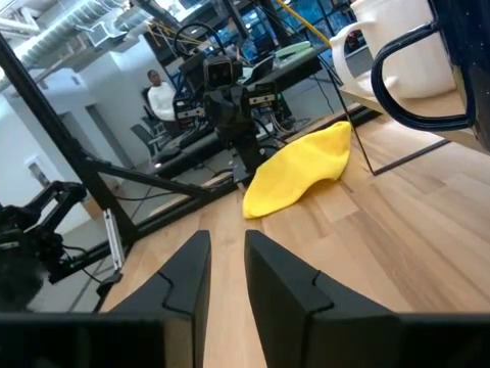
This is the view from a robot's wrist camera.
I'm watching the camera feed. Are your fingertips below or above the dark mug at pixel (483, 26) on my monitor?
below
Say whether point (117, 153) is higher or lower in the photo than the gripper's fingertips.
higher
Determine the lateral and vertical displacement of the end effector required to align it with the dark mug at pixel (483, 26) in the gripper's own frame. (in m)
right by 0.105 m, up by 0.070 m
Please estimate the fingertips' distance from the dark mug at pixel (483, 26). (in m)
approx. 0.137 m
